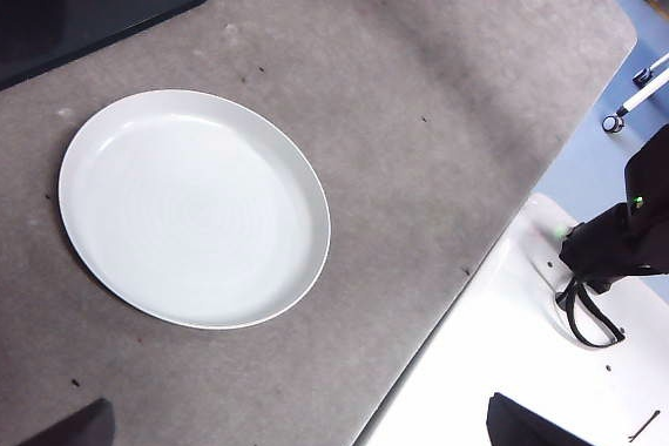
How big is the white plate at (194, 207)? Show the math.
Physical size: about 19.0 cm
Edge pixels: (62, 160), (325, 259)
Apparent size = sqrt((325 - 62)^2 + (259 - 160)^2) = 281 px
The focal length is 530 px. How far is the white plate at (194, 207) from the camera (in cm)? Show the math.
Distance from the camera = focal length * physical size / apparent size = 530 * 19.0 / 281 = 35.8 cm
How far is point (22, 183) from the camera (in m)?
0.344
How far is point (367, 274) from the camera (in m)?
0.424
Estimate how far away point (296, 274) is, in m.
0.391
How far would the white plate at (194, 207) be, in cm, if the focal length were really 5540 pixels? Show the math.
Distance from the camera = focal length * physical size / apparent size = 5540 * 19.0 / 281 = 374.6 cm
